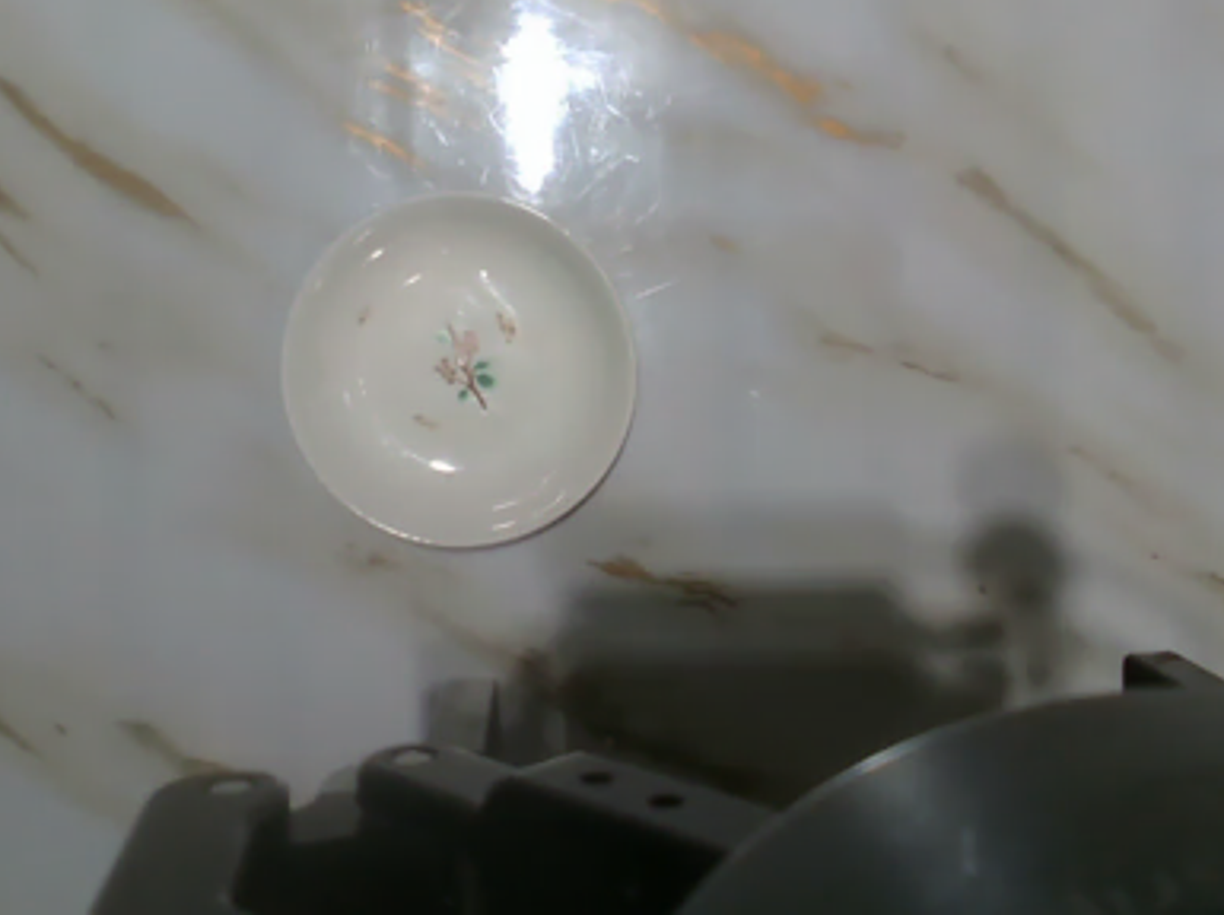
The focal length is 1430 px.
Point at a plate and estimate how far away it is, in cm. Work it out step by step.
Pixel: (456, 332)
Edge pixels: (284, 370), (634, 370)
Apparent size = 634 - 284 = 350 px
Physical size ~ 10.4 cm
Distance = focal length * physical size / apparent size = 1430 * 10.4 / 350 = 42.5 cm
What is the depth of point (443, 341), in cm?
42.7
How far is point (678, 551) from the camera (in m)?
0.429
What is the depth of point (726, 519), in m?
0.429
